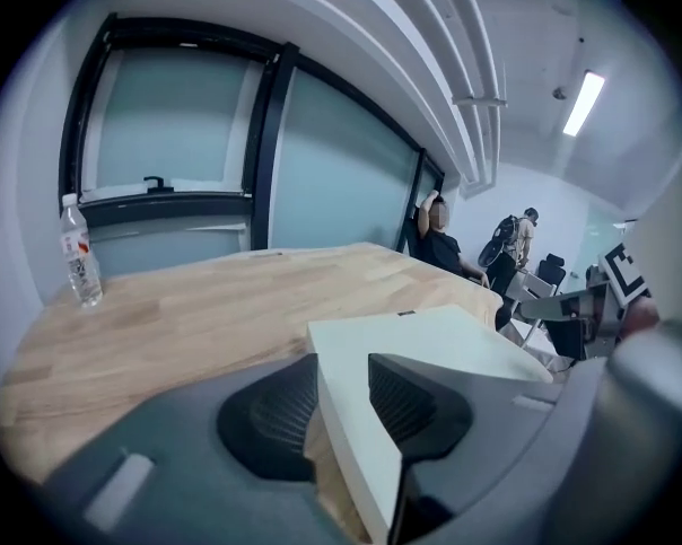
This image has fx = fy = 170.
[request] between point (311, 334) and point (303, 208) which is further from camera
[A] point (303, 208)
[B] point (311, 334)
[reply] [A]
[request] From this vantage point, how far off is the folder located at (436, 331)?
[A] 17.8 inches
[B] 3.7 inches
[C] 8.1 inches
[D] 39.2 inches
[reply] [C]
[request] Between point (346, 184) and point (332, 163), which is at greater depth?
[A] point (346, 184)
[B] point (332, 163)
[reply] [A]
